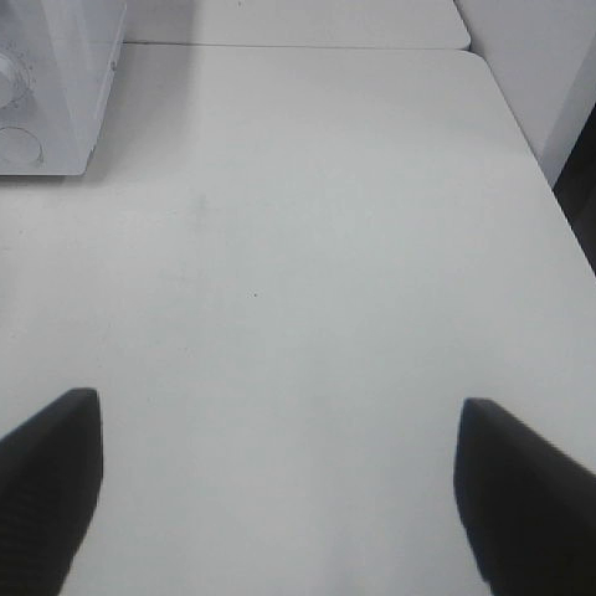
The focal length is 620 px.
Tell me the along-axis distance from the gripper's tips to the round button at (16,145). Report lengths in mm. 380 mm
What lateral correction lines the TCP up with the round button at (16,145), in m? Left 0.196 m
